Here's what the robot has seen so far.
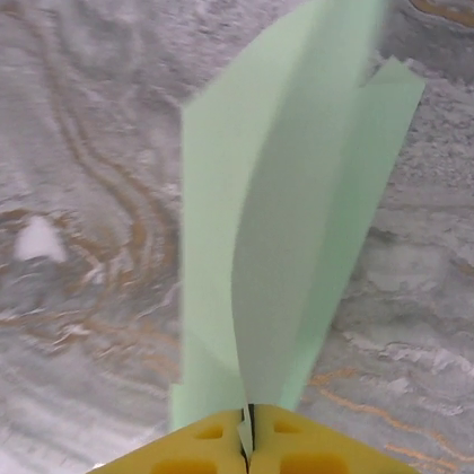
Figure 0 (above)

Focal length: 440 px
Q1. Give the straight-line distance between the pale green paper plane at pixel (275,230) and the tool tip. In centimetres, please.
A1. Roughly 7.4 cm

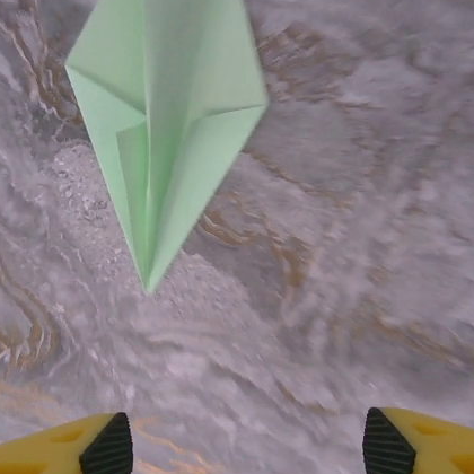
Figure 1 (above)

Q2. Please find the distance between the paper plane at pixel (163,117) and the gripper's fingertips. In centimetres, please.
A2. Roughly 21.8 cm

